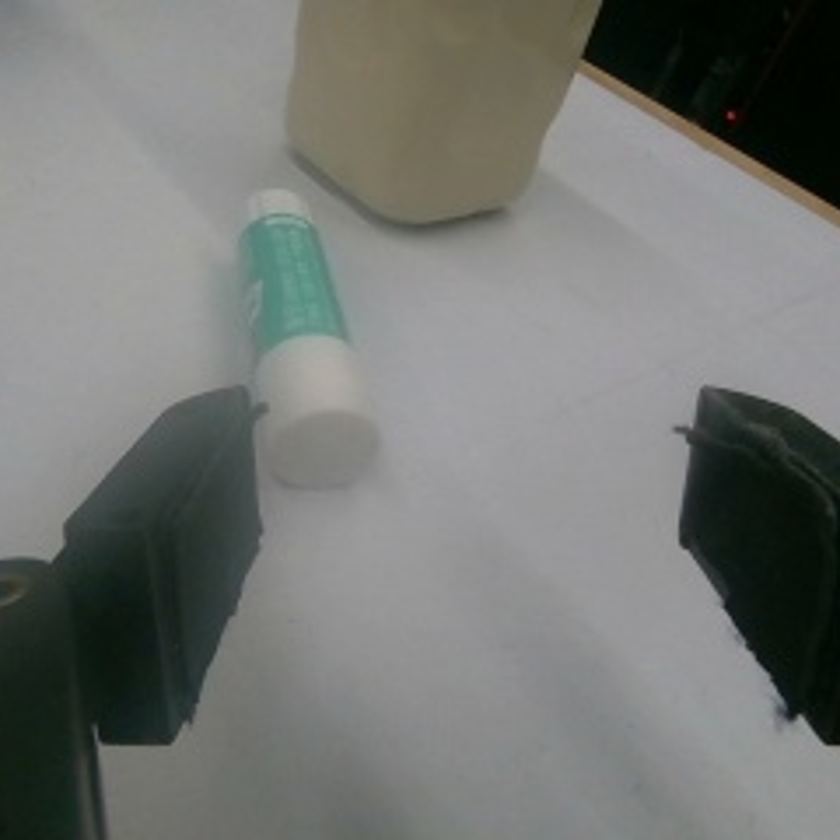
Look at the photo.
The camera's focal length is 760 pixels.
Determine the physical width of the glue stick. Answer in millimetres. 22 mm.
